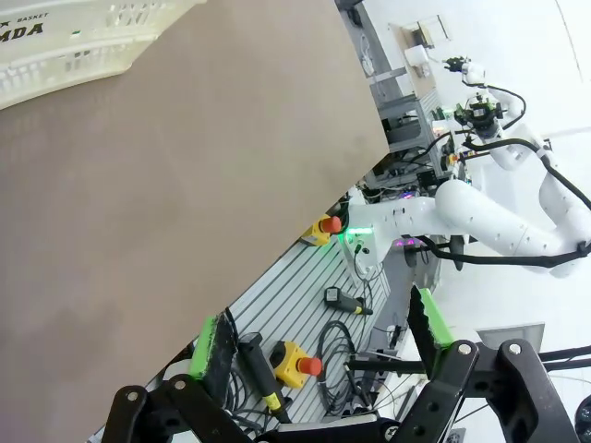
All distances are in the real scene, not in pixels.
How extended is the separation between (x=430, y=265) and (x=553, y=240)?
395.4 cm

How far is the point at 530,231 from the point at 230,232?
693 mm

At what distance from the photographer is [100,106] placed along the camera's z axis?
32.3 centimetres

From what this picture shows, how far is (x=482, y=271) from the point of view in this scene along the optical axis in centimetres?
379.3

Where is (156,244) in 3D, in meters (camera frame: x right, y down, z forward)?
(-0.164, 0.020, 0.371)

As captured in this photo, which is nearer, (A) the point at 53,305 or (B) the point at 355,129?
(A) the point at 53,305

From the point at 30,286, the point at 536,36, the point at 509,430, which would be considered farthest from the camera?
the point at 536,36

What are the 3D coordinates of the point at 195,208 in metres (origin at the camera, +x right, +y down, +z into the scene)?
(-0.132, -0.025, 0.426)

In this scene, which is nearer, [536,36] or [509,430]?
[509,430]

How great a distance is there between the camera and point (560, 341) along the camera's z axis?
2455mm

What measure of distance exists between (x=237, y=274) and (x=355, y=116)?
0.594 m

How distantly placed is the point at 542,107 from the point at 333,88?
13.037ft

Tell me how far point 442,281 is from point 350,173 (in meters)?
3.939

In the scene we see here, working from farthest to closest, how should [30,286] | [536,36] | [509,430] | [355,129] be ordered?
[536,36], [355,129], [30,286], [509,430]

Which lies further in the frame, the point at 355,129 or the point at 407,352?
the point at 407,352

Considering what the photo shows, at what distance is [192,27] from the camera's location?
44.2 centimetres

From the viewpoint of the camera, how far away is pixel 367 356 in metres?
1.019

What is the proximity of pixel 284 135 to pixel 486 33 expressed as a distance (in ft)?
13.270

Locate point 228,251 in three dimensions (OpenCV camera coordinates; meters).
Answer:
(-0.095, 0.034, 0.462)

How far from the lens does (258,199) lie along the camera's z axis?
0.526 meters

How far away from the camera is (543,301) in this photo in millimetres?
2913

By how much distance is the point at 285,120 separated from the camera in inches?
24.04

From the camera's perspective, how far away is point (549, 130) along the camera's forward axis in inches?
128.30
